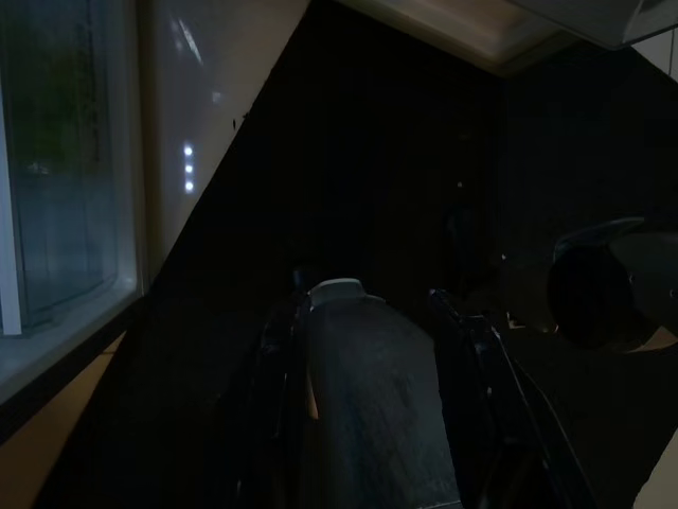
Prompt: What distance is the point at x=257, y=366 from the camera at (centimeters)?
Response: 7.7 cm

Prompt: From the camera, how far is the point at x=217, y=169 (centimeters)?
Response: 57.6 cm

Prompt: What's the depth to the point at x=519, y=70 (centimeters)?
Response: 63.5 cm

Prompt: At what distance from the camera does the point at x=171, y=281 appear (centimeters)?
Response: 57.1 cm

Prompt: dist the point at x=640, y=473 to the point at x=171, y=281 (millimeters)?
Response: 931 mm

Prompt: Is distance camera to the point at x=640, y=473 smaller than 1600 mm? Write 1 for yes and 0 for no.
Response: 1

